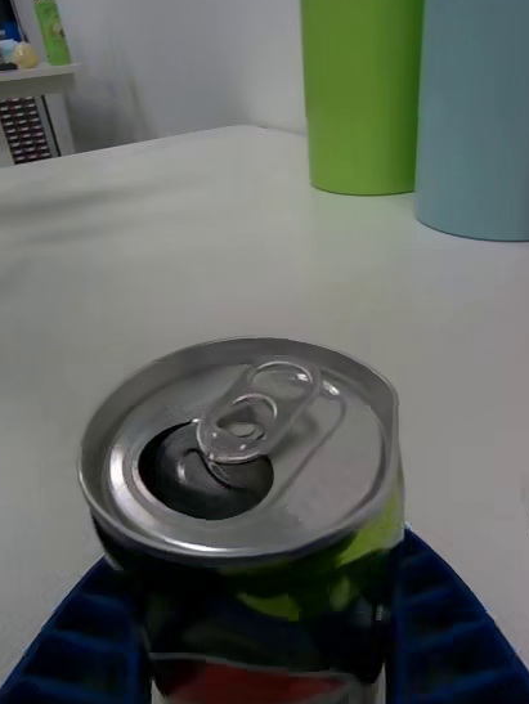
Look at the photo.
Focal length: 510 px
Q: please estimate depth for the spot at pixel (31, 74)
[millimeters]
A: 1396 millimeters or so.
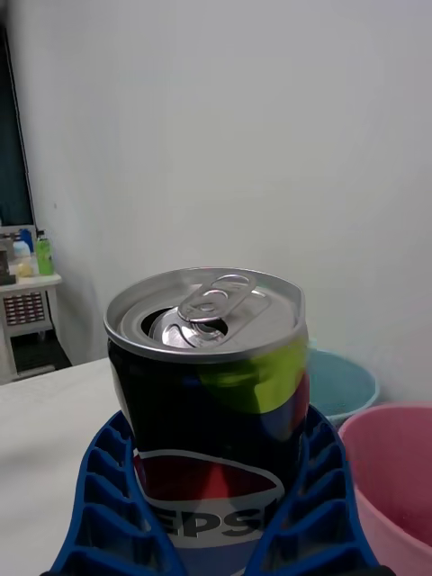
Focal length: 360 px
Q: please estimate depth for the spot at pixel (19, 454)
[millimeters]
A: 610 millimeters or so.
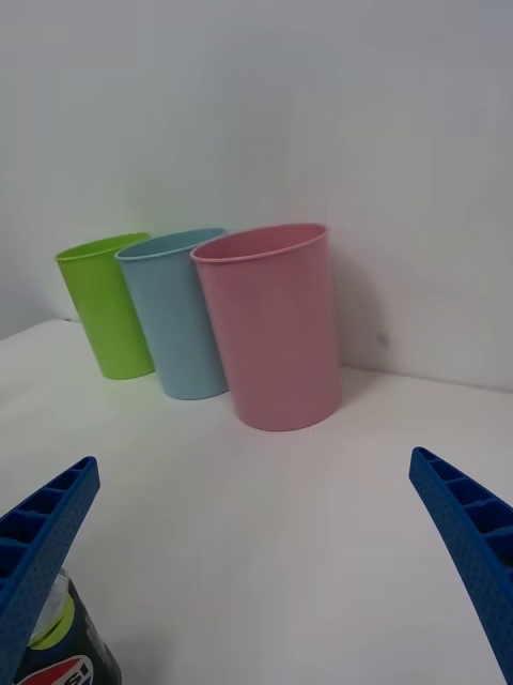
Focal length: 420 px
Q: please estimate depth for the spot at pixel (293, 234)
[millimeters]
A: 549 millimeters or so.
